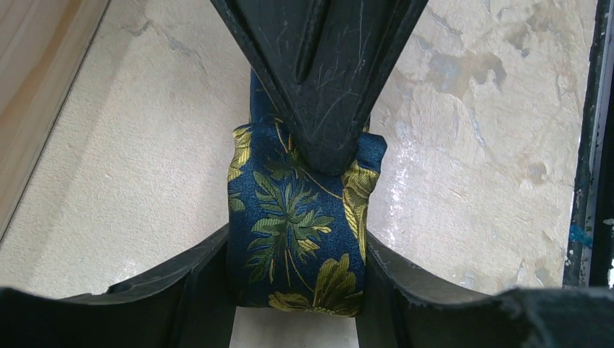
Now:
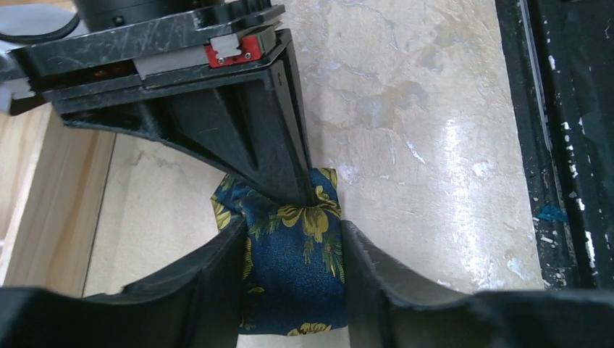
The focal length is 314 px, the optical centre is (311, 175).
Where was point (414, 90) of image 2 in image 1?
[494, 66]
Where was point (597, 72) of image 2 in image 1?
out of view
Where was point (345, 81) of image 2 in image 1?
[425, 27]
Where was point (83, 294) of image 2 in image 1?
[28, 182]
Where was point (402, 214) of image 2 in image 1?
[449, 195]
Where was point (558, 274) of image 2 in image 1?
hidden
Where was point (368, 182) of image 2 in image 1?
[423, 149]
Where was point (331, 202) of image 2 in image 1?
moved
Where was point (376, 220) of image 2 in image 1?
[421, 193]
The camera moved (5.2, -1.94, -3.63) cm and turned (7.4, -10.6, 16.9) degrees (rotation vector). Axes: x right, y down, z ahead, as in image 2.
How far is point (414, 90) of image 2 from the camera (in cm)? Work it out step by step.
Match in image 1: (494, 66)
Lens distortion: small
Corrected for the turn = (494, 66) rotated by (-7.4, 10.6, -16.9) degrees = (530, 39)
Shift in x = 530 - 414 = 116 px
Pixels from centre = 530 - 311 = 219 px
Depth = (focal length × move right - pixels from centre × move ahead) / shift = (314 × 5.2 - 219 × (-3.63)) / 116 = (1632.8 - (-794.97)) / 116 = 2427.77 / 116 = 20.9 cm
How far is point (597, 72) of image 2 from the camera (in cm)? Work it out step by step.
Match in image 1: out of view, so can't triangulate
Depth by eye ≈ 18.7 cm
